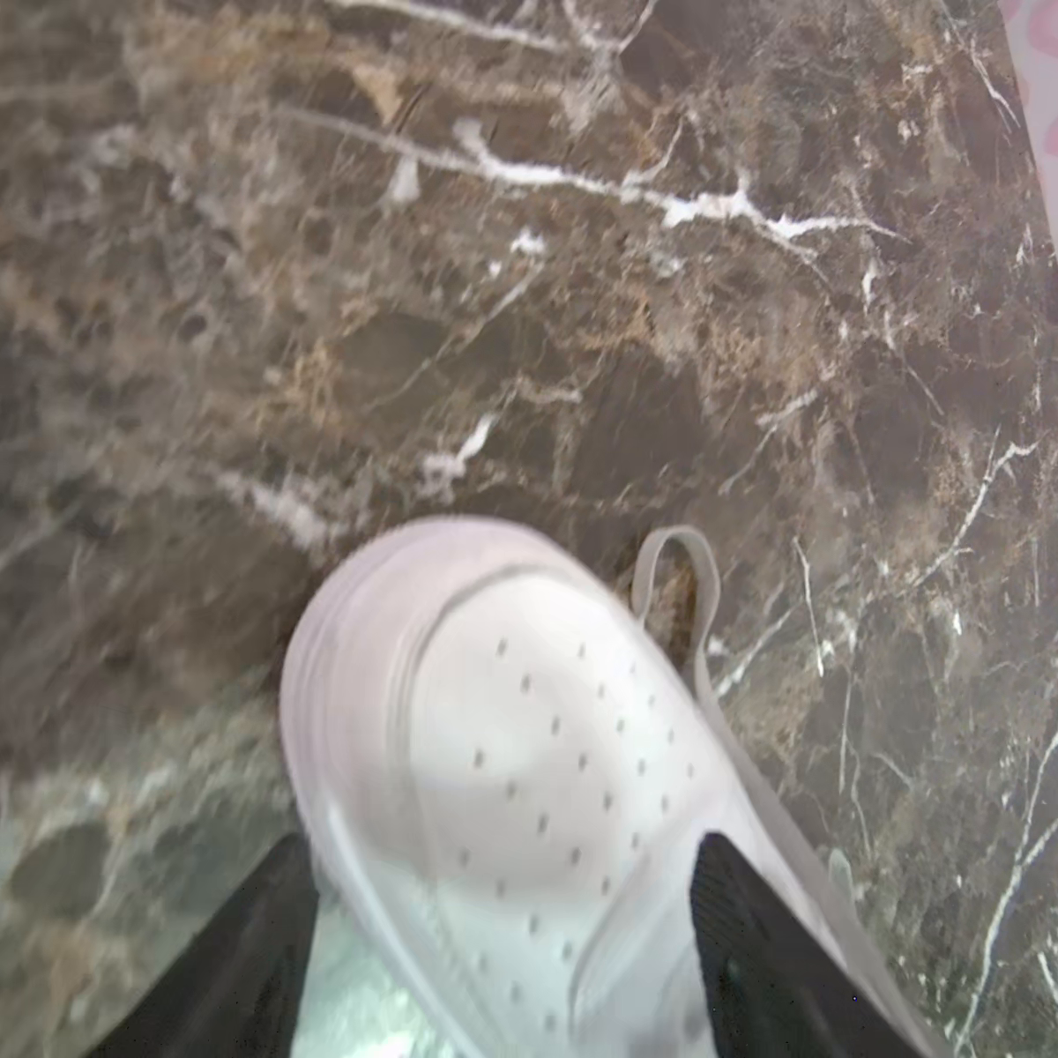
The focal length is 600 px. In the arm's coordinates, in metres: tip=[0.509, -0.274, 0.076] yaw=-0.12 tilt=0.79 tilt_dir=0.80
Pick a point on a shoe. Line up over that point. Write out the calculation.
Shoe: pixel (513, 765)
Where the gripper would land: (480, 863)
Offset right in the picture ≈ 0.006 m
Offset up in the picture ≈ 0.014 m
Picture right, in the arm's axes = (cos(yaw), sin(yaw)) = (cos(-0.12), sin(-0.12)) = (0.993, -0.120)
Picture up, in the arm's axes = (-sin(yaw), cos(yaw)) = (0.120, 0.993)
Move = offset right × picture right + offset up × picture up = 0.006 × (0.993, -0.120) + 0.014 × (0.120, 0.993) = (0.008, 0.013) m
Goal = tip + move = (0.509, -0.274) + (0.008, 0.013) = (0.517, -0.261) m
Length of the move = √(0.008² + 0.013²) = 0.015 m
Lined up before the move (within 0.02 m)? 0.015 < 0.02, so yes
